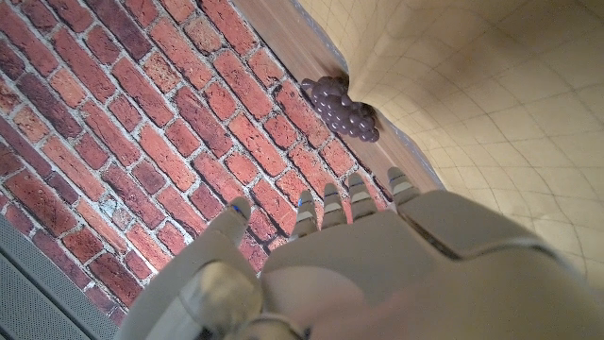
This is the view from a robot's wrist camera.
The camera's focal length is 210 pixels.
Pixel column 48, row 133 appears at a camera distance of 55.0 cm.
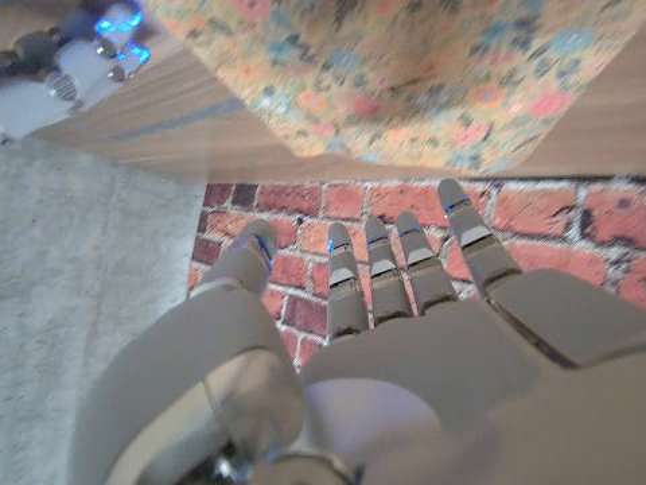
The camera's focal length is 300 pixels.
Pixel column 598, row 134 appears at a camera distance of 24.3 cm.
